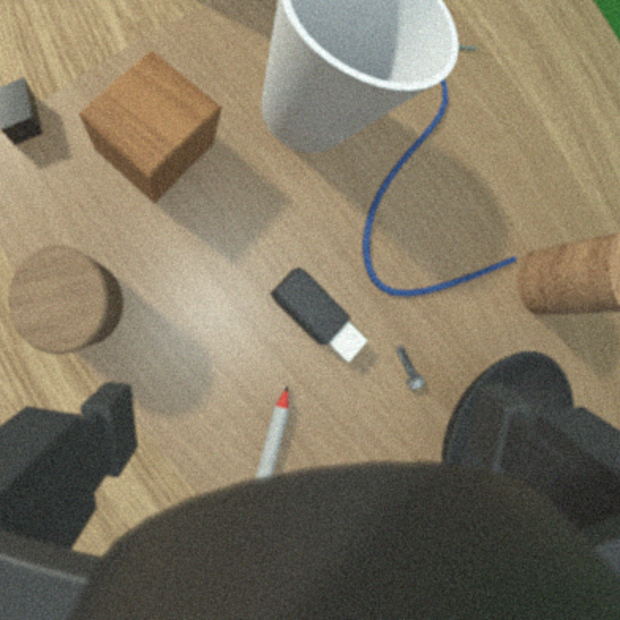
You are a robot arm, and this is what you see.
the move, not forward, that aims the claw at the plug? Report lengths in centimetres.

right: 1.1 cm, up: 0.9 cm

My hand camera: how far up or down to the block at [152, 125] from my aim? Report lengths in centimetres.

up: 10.4 cm

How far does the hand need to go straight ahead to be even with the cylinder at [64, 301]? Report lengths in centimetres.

~5.2 cm

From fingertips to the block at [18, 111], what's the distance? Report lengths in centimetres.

~21.7 cm

